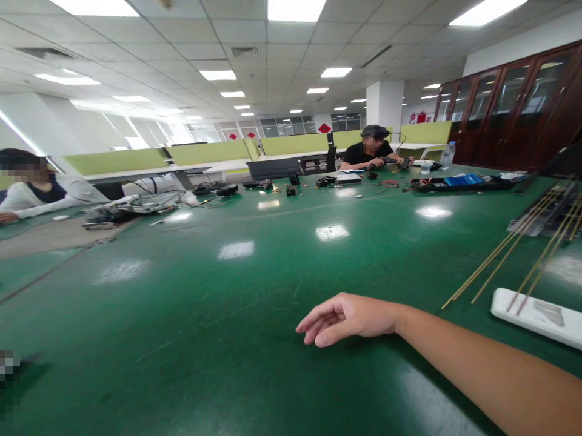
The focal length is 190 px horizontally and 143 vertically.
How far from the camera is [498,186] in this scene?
70.2cm

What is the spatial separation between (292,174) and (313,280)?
3.411ft

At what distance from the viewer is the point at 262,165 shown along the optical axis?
5.729ft

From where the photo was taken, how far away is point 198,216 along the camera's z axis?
3.321 ft

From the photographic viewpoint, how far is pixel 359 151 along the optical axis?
5.198 feet

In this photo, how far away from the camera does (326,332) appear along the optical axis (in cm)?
23.7

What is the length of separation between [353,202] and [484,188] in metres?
0.629

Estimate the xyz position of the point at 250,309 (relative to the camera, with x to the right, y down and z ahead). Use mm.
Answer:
(-74, 234, 384)

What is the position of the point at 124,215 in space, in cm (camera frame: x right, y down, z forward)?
(-78.5, -1.7, 110.2)

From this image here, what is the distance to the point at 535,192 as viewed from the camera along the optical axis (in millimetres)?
609

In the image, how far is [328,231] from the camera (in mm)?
615

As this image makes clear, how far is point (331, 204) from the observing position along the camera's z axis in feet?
2.833

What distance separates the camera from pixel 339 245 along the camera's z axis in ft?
1.701

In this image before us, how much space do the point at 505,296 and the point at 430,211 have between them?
46.4 centimetres

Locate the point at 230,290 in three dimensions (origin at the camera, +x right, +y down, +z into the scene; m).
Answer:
(-0.126, 0.212, 0.446)

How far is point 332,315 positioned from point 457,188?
95.5 cm
